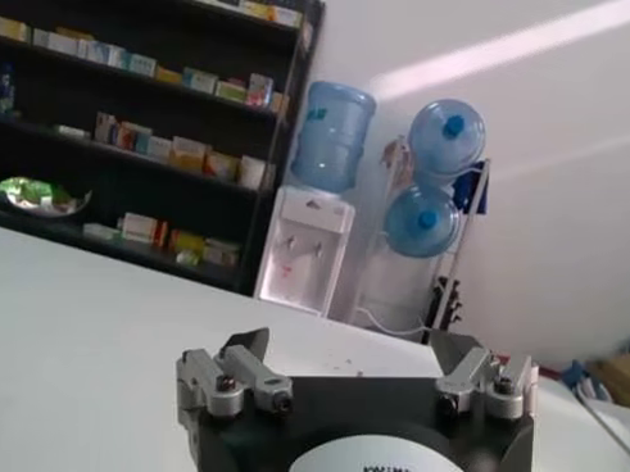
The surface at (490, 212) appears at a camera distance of 190 cm.
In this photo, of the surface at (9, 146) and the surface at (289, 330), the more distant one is the surface at (9, 146).
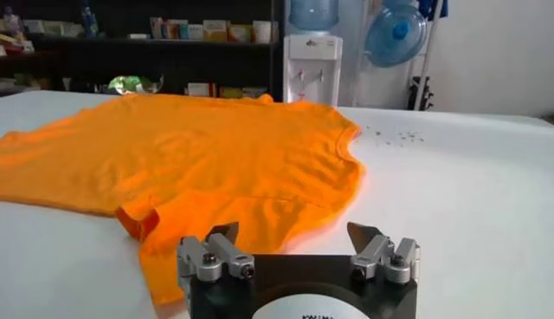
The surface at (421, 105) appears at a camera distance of 172 cm.
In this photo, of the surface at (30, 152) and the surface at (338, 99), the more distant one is the surface at (338, 99).
